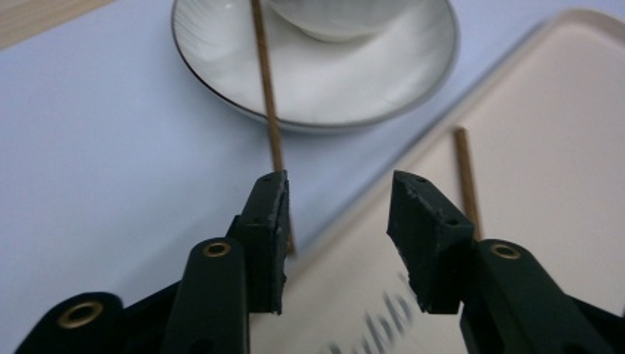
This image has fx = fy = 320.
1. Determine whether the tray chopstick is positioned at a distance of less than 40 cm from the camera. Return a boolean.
True
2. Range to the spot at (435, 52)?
20.8 cm.
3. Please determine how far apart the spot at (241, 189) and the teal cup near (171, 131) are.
The camera can't see the teal cup from here.
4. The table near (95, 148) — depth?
18.4 cm.
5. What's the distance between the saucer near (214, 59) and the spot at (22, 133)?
12.0 cm.
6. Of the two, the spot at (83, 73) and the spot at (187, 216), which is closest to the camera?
The spot at (187, 216).
